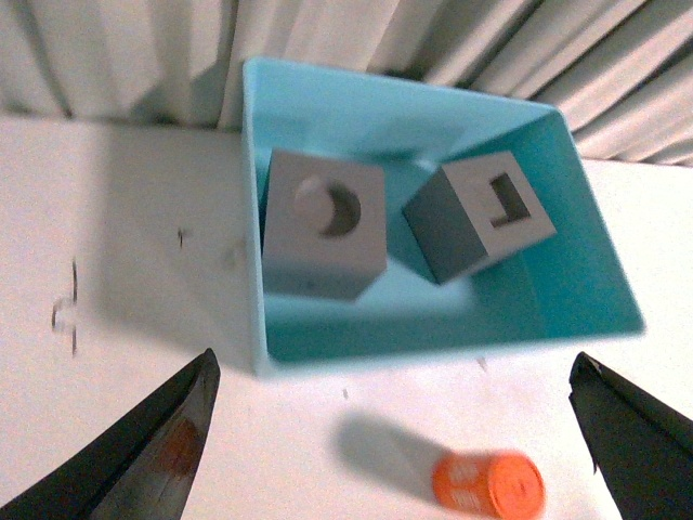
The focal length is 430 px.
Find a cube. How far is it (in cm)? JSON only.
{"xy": [478, 211], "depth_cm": 34.1}
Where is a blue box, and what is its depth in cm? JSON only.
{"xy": [543, 302], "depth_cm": 42.3}
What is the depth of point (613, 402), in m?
0.085
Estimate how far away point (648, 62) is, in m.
0.394
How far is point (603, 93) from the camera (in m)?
0.433
